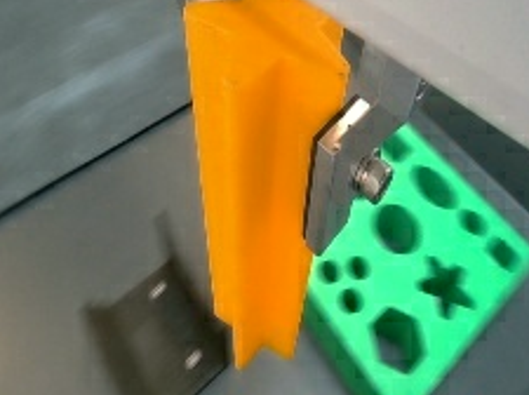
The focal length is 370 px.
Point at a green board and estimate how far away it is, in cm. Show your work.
Pixel: (410, 280)
Edges: (333, 360), (473, 189)
Apparent size = √((473 − 333)² + (360 − 189)²) = 221 px
Physical size ≈ 23.2 cm
Distance from the camera = focal length × physical size / apparent size = 370 × 23.2 / 221 = 38.8 cm
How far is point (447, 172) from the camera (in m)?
0.443
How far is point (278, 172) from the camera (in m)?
0.139
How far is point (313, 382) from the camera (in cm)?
38.2
